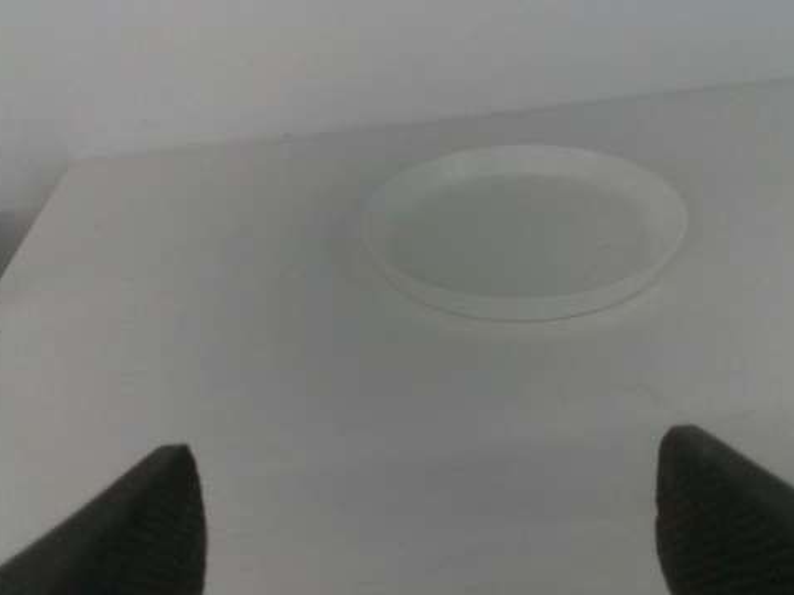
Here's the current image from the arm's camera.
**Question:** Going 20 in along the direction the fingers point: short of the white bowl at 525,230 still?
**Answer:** No

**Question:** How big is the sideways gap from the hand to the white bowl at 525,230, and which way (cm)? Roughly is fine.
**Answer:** Right by 7 cm

